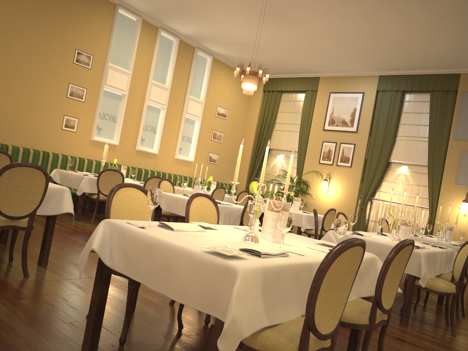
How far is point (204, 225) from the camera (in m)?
2.766
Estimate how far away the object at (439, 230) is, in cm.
715.8
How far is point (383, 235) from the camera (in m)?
5.579
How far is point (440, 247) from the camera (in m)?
5.160
